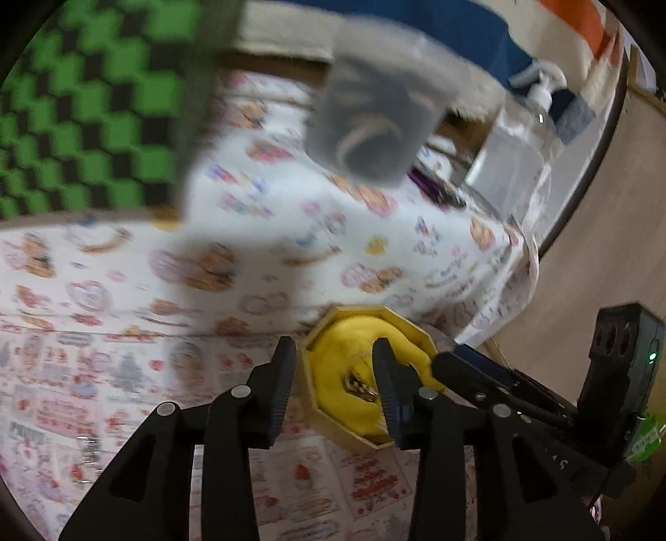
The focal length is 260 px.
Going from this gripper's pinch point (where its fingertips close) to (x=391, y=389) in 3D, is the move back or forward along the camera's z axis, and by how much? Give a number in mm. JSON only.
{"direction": "back", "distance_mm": 49}

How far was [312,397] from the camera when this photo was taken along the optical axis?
153 millimetres

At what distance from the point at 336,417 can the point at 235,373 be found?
8.6cm

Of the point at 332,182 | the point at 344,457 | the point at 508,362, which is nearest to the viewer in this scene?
the point at 332,182

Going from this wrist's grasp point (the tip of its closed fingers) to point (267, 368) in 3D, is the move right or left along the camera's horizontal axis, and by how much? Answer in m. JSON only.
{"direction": "left", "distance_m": 0.024}

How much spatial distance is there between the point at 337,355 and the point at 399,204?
12.4 cm

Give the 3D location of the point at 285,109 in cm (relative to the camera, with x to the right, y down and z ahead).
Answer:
(-3.8, -14.0, 17.7)

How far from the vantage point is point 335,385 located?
0.550 feet

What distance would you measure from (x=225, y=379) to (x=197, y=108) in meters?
0.181

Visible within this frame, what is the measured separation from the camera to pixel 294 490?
129 millimetres

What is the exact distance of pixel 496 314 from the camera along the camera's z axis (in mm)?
340

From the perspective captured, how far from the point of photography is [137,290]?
0.128 metres

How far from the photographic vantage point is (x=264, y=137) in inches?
6.30

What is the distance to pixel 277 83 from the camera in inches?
6.34

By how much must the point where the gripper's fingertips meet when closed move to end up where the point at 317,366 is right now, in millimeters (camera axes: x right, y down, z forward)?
(-10, 30, 49)

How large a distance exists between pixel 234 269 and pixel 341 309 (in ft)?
0.325

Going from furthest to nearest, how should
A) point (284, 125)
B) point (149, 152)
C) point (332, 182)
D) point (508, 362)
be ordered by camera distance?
point (508, 362)
point (284, 125)
point (332, 182)
point (149, 152)

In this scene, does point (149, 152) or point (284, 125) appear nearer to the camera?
point (149, 152)

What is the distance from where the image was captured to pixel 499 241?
0.709 ft

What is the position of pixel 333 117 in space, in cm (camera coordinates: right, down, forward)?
(0.1, -9.8, 13.4)

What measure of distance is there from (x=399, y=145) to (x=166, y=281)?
0.548 feet

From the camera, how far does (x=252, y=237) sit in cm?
13.5

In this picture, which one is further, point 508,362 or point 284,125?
point 508,362

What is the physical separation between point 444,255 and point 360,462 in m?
0.179

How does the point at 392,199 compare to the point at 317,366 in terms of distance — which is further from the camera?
the point at 317,366

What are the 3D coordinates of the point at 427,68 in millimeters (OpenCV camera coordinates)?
(53, -116, 99)

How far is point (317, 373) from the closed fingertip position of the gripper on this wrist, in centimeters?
5.4
